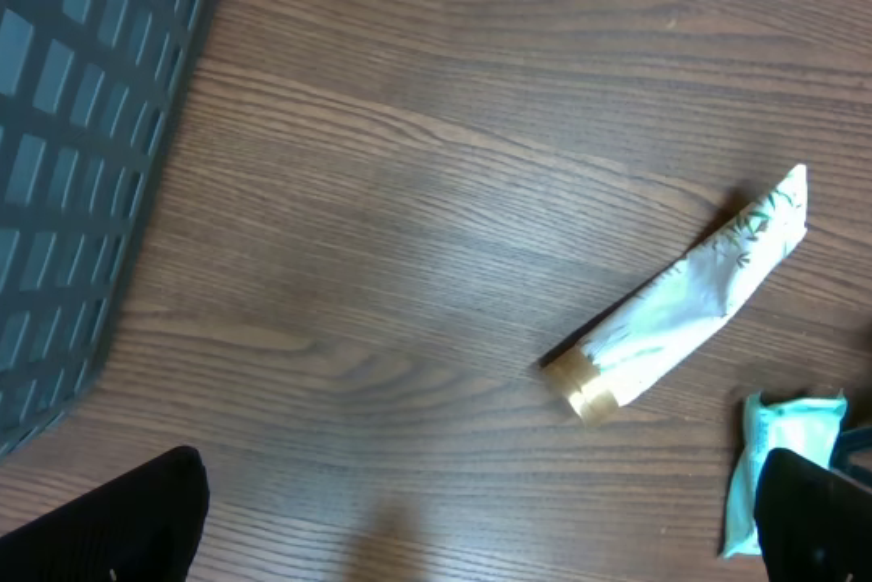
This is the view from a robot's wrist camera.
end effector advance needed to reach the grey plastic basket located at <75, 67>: 16.2 centimetres.
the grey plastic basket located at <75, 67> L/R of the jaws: Left.
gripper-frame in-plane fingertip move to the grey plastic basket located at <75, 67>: Left 16.4 centimetres; up 6.2 centimetres.
